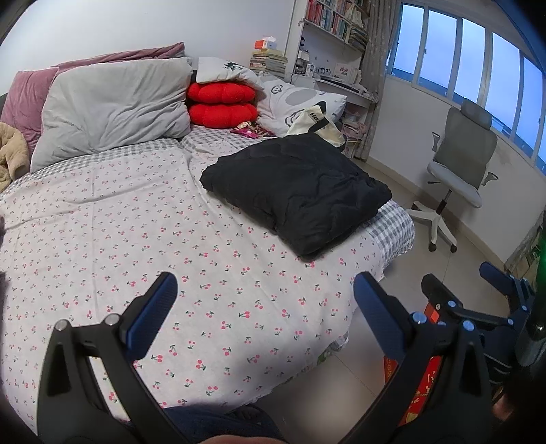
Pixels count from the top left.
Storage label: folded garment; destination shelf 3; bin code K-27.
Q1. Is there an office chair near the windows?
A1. Yes, there is an office chair near the windows.

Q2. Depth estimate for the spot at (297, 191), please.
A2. The camera sees the spot at (297, 191) at a depth of 349 millimetres.

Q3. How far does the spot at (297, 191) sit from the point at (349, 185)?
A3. Between the point at (349, 185) and the spot at (297, 191), the distance is 122 millimetres.

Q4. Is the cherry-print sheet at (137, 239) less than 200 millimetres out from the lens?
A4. nope

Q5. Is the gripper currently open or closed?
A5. The gripper is open.

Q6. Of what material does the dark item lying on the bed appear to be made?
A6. It appears to be made of fabric.

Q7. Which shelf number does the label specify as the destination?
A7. Shelf 3

